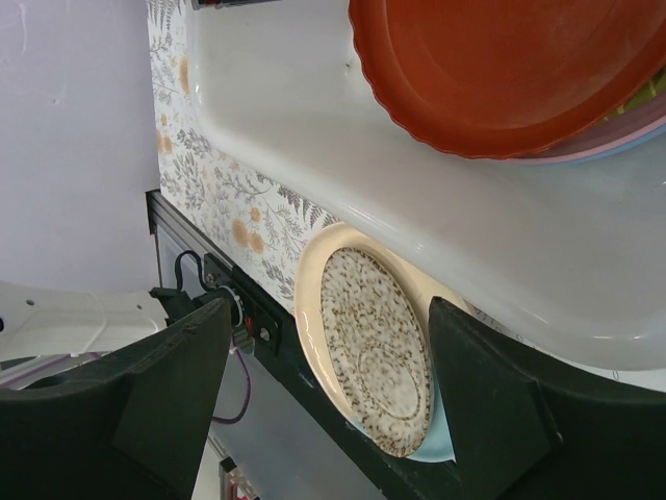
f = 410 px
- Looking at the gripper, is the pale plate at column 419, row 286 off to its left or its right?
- right
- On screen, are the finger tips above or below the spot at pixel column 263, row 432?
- above
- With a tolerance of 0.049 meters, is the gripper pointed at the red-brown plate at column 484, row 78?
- no
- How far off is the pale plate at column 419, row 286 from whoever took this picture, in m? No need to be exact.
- approximately 0.29 meters
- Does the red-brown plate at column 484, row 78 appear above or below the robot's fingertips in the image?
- above
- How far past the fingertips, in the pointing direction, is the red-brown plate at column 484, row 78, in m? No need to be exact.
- approximately 0.14 meters
